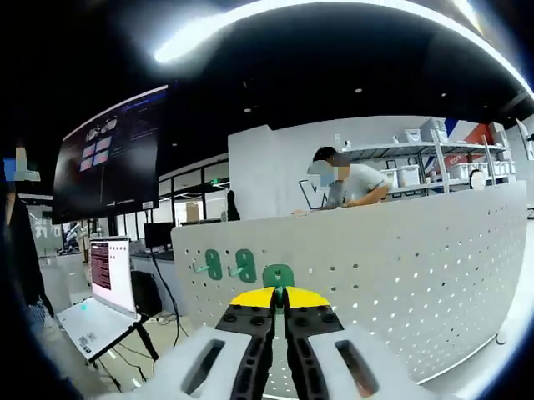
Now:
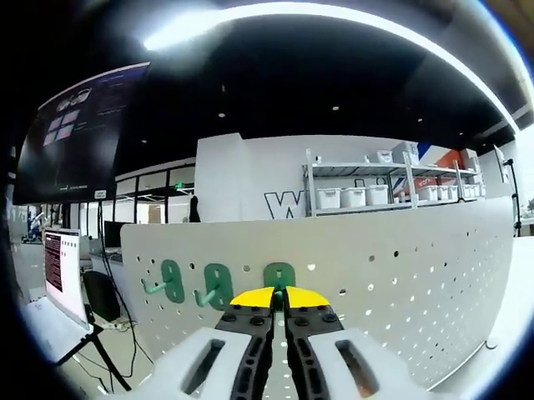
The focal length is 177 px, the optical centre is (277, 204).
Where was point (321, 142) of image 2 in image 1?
[350, 125]
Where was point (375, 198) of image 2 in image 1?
[407, 179]
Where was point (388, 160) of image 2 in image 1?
[417, 139]
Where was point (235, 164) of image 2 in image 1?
[268, 155]
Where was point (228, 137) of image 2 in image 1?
[257, 130]
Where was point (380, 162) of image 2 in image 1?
[409, 141]
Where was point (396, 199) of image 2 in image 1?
[428, 179]
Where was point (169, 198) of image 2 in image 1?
[206, 194]
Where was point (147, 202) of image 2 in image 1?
[184, 200]
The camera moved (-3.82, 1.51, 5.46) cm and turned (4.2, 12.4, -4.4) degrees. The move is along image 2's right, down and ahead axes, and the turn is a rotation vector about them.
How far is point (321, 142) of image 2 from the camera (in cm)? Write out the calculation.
Match in image 1: (350, 125)
Lens distortion: too large to triangulate
Depth by eye ≈ 278.3 cm
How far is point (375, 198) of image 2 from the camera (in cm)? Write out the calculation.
Match in image 1: (407, 179)
Lens distortion: too large to triangulate
Depth by eye ≈ 206.1 cm
